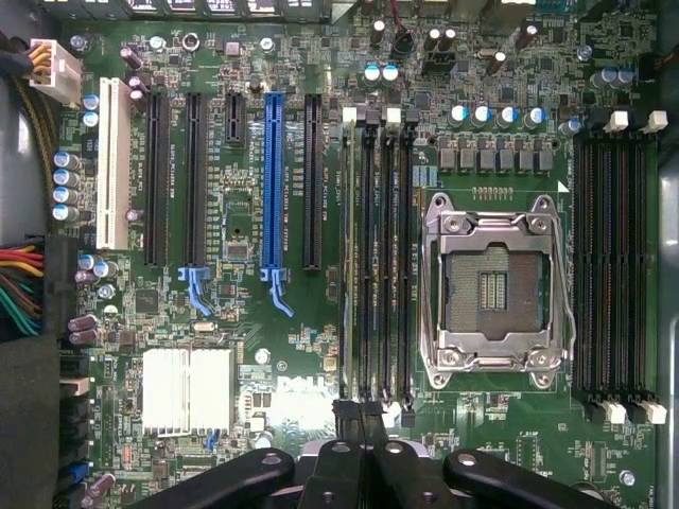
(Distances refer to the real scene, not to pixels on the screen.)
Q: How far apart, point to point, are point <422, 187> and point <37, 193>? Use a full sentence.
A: As the crow flies, point <422, 187> to point <37, 193> is 20.2cm.
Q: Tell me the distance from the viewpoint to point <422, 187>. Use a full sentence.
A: Measured from the camera, point <422, 187> is 22.3cm away.
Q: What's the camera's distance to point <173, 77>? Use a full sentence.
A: From where the picture was taken, point <173, 77> is about 22.4cm away.
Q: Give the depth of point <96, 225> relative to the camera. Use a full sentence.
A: The camera sees point <96, 225> at a depth of 22.2cm.
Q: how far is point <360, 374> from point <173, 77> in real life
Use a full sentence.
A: The distance separating point <173, 77> and point <360, 374> is roughly 18.8cm.
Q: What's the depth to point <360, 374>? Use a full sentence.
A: Point <360, 374> has a depth from the camera of 22.1cm.
